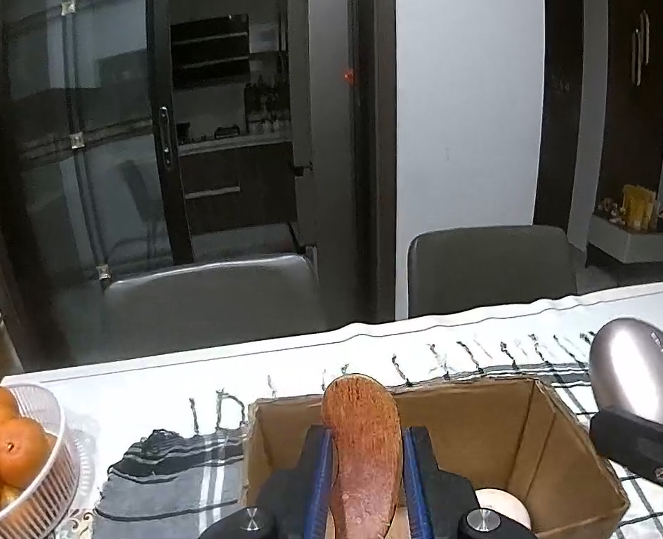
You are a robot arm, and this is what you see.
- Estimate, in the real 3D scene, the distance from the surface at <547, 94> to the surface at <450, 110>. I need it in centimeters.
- around 205.1 centimeters
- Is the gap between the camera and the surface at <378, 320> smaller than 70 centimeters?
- no
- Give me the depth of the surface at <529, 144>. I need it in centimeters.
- around 147.9 centimeters
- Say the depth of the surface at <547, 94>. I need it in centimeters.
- around 282.2 centimeters
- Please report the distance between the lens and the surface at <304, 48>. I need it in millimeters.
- around 1452 millimeters
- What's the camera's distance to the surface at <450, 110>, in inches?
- around 54.5 inches
